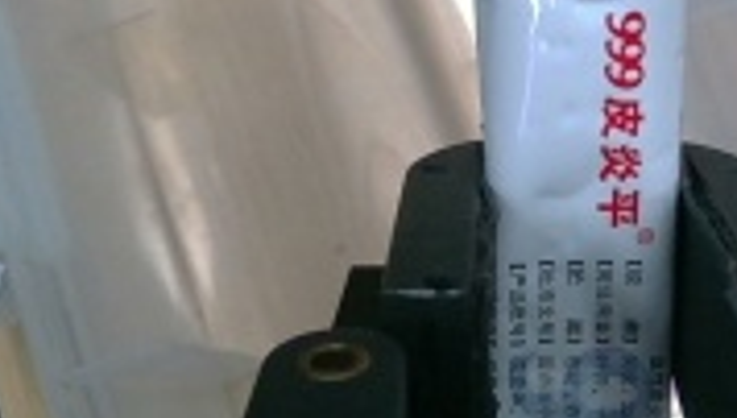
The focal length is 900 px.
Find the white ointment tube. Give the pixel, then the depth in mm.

<581, 138>, 88 millimeters

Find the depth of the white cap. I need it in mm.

I don't see a white cap.

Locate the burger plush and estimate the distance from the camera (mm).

I can't answer that: there isn't a burger plush in the photo.

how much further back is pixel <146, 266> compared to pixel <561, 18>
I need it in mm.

Pixel <146, 266> is farther by 203 millimeters.

